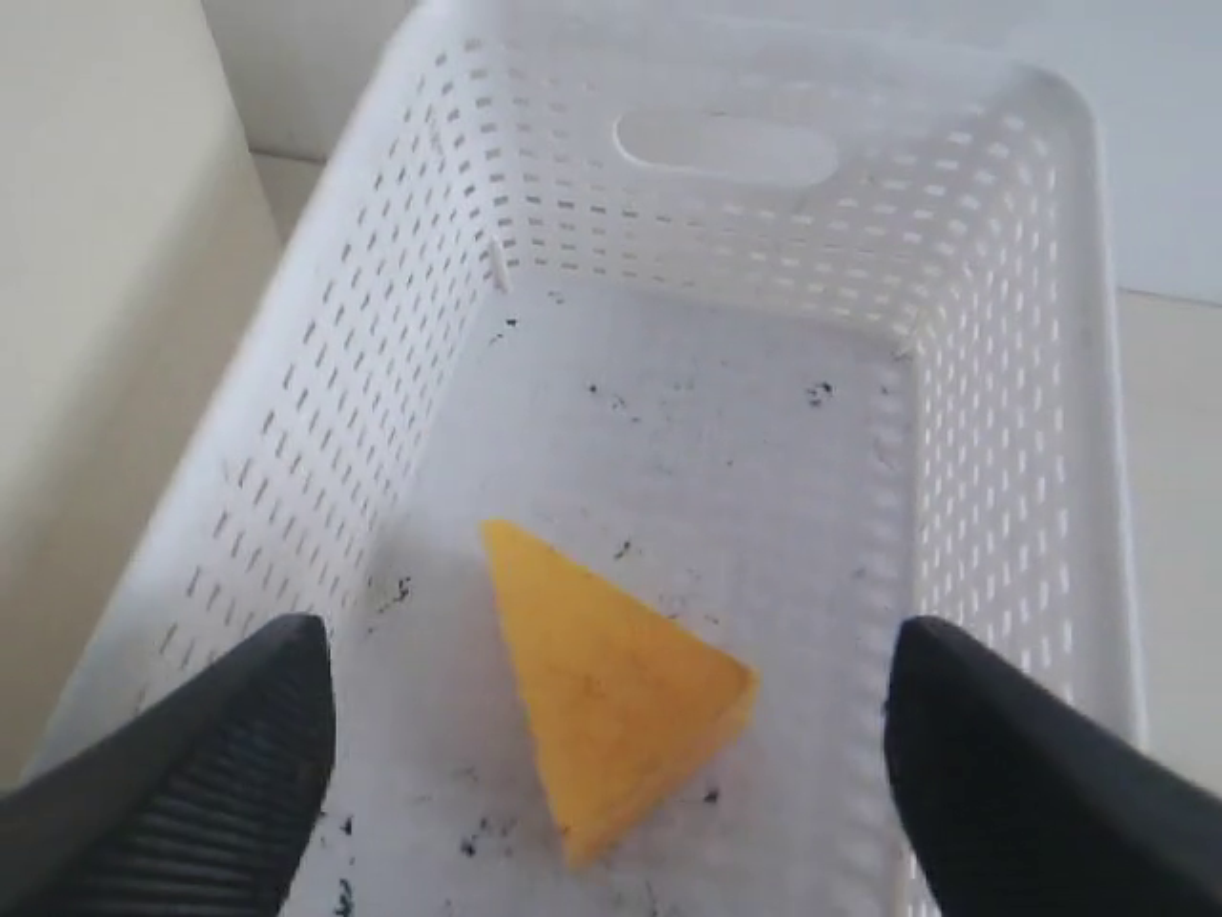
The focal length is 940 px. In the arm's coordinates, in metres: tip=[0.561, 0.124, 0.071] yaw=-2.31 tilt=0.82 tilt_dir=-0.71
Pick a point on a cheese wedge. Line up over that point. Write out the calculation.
Cheese wedge: at (634, 702)
Spot straight below the gripper: (620, 753)
Error right in the image ≈ 0.003 m
Error up in the image ≈ 0.010 m
Image right, in the arm's axes = (cos(yaw), sin(yaw)) = (cos(-2.31), sin(-2.31)) = (-0.674, -0.739)
Image up, in the arm's axes = (-sin(yaw), cos(yaw)) = (0.739, -0.674)
Move = error right * image right + error up * image up = 0.003 * (-0.674, -0.739) + 0.010 * (0.739, -0.674) = (0.005, -0.009) m
Target = tip + move = (0.561, 0.124) + (0.005, -0.009) = (0.566, 0.115) m
Length of the move = sqrt(0.005^2 + (-0.009)^2) = 0.010 m
Lined up to begin with (within 0.02 m)? 0.010 < 0.02, so yes
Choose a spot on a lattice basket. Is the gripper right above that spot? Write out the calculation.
Lattice basket: at (728, 304)
Spot straight below the gripper: (620, 753)
Error right in the image ≈ 0.031 m
Error up in the image ≈ 0.127 m
Image right, in the arm's axes = (cos(yaw), sin(yaw)) = (cos(-2.31), sin(-2.31)) = (-0.674, -0.739)
Image up, in the arm's axes = (-sin(yaw), cos(yaw)) = (0.739, -0.674)
Move = error right * image right + error up * image up = 0.031 * (-0.674, -0.739) + 0.127 * (0.739, -0.674) = (0.073, -0.109) m
Target = tip + move = (0.561, 0.124) + (0.073, -0.109) = (0.634, 0.015) m
Length of the move = sqrt(0.073^2 + (-0.109)^2) = 0.131 m
Lined up (within 0.02 m)? 0.131 >= 0.02, so no
